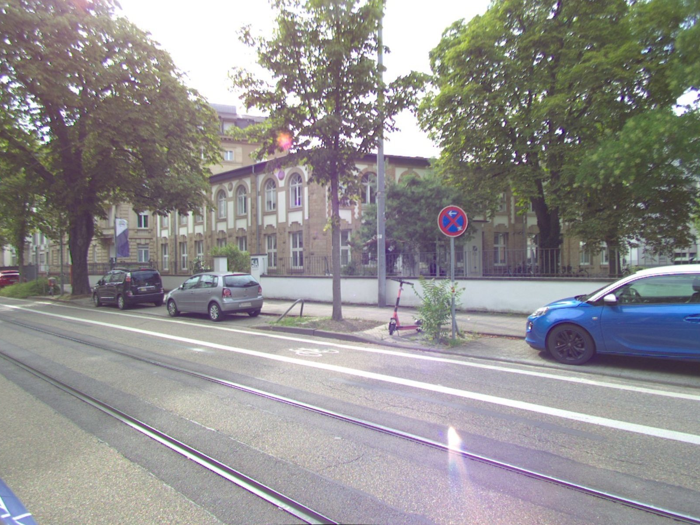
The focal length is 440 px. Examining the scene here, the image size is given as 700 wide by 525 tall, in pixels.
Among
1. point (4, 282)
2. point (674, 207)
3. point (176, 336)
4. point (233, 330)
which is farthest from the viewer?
point (4, 282)

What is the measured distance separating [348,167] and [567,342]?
20.0 feet

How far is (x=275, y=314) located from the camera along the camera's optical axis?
45.7 feet

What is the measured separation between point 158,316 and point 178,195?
6.79m

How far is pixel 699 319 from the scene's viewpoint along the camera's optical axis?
587cm

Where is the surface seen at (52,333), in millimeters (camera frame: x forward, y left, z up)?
(10626, 7443, -1714)

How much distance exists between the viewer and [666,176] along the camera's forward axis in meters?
16.7

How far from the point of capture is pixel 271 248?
2812 centimetres

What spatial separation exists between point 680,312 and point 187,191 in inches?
717

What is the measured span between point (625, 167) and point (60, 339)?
1745cm

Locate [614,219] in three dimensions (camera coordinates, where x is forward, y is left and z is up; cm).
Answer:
(1743, -1025, 164)

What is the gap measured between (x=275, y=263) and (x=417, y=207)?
13254 mm

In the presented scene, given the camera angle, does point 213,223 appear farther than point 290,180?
Yes

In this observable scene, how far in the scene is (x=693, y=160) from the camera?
47.2ft

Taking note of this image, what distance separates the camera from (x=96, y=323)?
12277 mm

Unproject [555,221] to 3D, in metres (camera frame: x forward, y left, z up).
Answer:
(21.41, -9.86, 1.92)

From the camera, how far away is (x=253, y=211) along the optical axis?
95.0 ft

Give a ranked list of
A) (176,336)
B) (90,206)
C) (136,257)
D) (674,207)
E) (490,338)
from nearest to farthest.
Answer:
1. (490,338)
2. (176,336)
3. (674,207)
4. (90,206)
5. (136,257)

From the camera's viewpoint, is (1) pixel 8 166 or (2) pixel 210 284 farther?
(1) pixel 8 166

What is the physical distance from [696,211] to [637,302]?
13.2m

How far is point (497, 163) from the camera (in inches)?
876

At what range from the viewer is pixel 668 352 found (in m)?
6.08

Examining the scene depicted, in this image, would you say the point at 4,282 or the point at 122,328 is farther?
the point at 4,282
